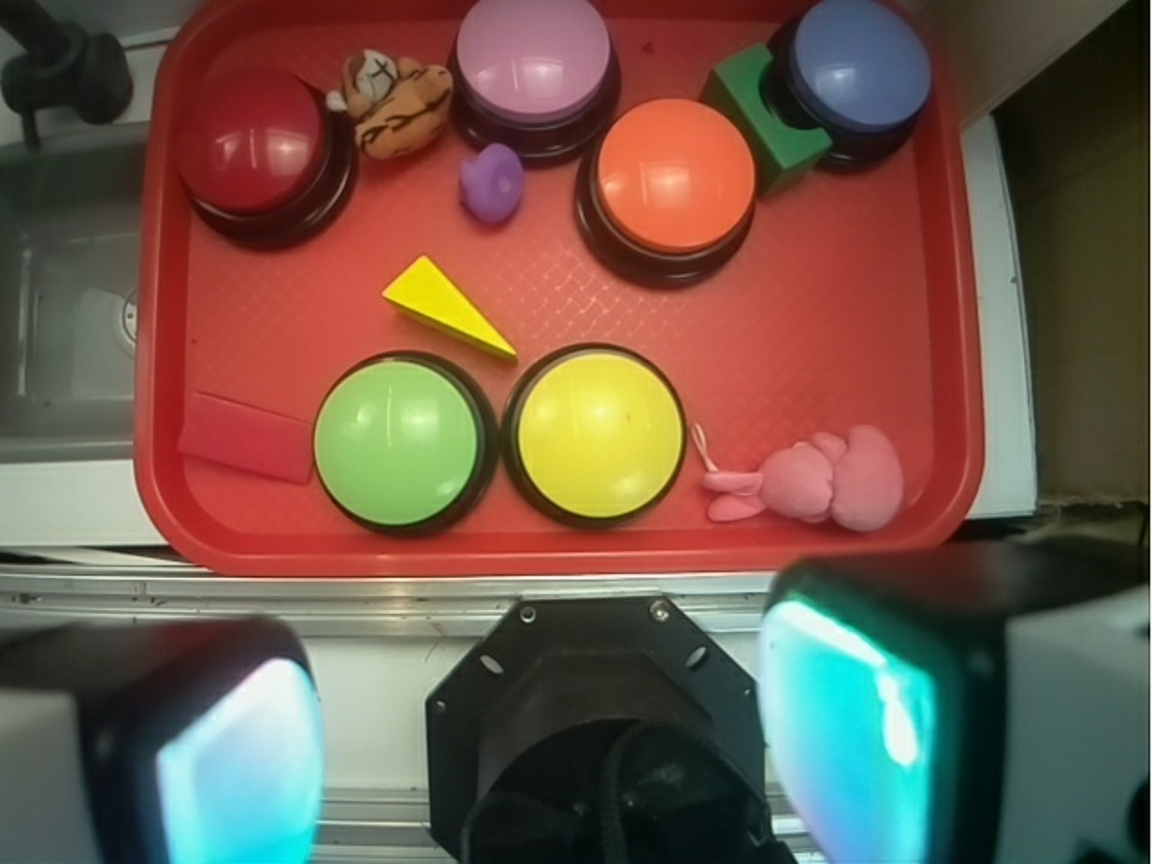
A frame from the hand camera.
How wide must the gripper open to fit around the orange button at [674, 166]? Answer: About 7.0 centimeters
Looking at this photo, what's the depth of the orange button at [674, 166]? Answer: About 26.0 centimeters
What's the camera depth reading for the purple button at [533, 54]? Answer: About 26.5 centimeters
